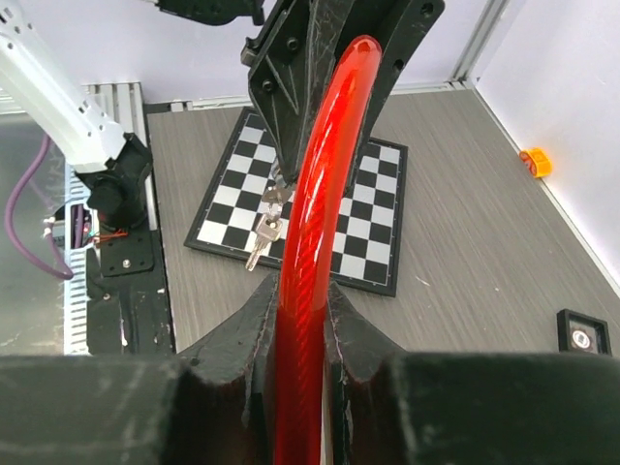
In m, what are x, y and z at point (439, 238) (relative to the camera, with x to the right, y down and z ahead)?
(0.216, 0.011, 0.701)

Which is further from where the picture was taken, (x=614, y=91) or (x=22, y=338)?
(x=614, y=91)

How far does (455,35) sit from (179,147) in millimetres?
649

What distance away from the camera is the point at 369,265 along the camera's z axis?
63.0 centimetres

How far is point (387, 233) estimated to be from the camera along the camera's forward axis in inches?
26.22

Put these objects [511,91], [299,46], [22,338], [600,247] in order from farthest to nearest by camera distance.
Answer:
[511,91] → [600,247] → [22,338] → [299,46]

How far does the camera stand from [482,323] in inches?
24.71

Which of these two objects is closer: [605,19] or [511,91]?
[605,19]

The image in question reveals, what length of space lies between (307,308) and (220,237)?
53.5cm

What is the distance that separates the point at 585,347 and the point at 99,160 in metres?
0.719

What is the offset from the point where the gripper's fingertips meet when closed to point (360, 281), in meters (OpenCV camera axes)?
(0.077, 0.054, 0.464)

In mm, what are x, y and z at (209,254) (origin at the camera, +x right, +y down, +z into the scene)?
(-149, 32, 623)

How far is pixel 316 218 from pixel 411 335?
539mm

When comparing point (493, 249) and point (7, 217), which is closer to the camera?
point (7, 217)

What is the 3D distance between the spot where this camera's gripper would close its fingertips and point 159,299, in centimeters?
47.6

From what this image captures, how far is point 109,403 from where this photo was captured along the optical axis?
3.2 cm

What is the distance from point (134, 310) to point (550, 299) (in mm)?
633

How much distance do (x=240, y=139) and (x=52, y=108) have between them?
0.330 m

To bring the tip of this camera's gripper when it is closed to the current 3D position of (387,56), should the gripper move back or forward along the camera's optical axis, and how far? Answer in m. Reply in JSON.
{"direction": "forward", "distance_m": 0.082}

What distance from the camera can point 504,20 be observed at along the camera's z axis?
863 millimetres

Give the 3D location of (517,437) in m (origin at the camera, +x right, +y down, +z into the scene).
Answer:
(0.015, 0.015, 0.030)

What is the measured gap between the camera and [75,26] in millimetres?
681

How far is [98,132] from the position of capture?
483mm

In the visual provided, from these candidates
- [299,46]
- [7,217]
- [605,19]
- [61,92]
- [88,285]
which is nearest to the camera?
[299,46]

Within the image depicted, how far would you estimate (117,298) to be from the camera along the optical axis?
1.846 feet

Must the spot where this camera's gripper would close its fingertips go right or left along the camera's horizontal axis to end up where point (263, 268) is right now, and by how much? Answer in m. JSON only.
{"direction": "left", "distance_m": 0.067}

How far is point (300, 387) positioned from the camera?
97 mm
